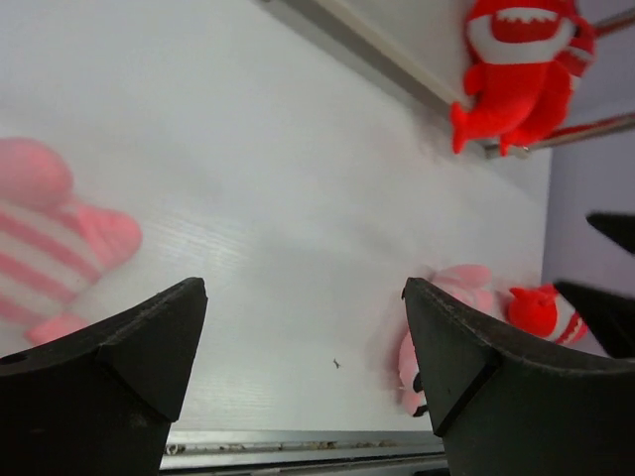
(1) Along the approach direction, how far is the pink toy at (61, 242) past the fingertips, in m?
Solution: 0.057
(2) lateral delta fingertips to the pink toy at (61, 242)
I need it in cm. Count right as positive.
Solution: -14.1
